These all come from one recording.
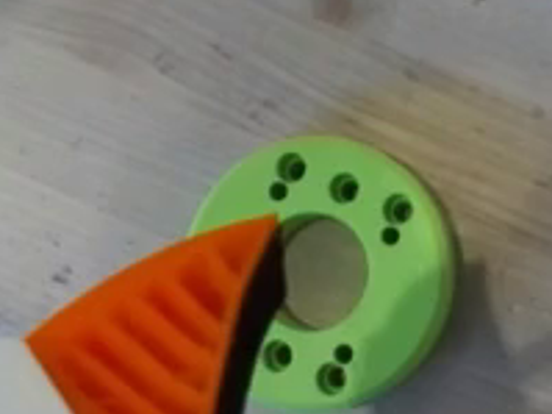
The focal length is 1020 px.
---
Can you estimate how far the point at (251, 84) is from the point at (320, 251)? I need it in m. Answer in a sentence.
The distance is about 0.066 meters.

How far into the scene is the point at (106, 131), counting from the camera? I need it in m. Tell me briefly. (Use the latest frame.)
Approximately 0.378 meters.

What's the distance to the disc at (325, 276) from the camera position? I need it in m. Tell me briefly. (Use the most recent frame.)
Looks like 0.338 meters.

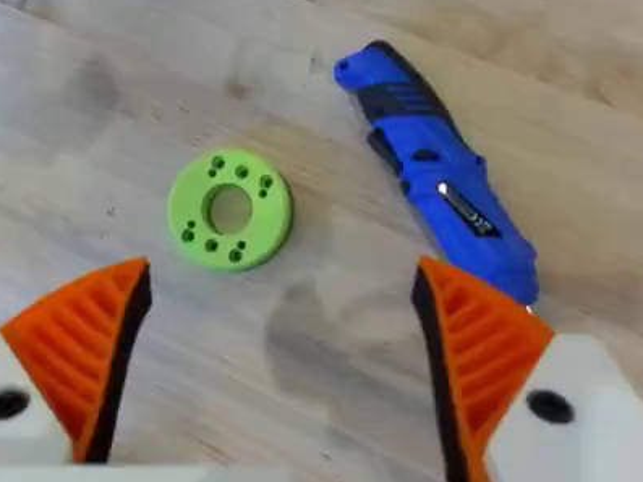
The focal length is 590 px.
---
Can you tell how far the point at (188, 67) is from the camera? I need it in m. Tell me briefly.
Depth: 0.445 meters.

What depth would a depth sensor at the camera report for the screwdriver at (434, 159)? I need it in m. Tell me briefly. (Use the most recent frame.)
Approximately 0.382 meters.

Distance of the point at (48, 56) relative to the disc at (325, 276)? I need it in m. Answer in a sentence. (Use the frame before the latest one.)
My estimate is 0.134 meters.

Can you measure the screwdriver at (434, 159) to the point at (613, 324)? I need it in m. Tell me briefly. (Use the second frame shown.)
Roughly 0.163 meters in a straight line.

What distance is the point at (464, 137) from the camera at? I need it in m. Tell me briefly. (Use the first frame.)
Somewhere near 0.335 meters.

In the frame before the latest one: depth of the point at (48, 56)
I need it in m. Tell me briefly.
About 0.389 meters.

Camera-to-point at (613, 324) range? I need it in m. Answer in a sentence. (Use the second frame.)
The camera is 0.411 meters from the point at (613, 324).

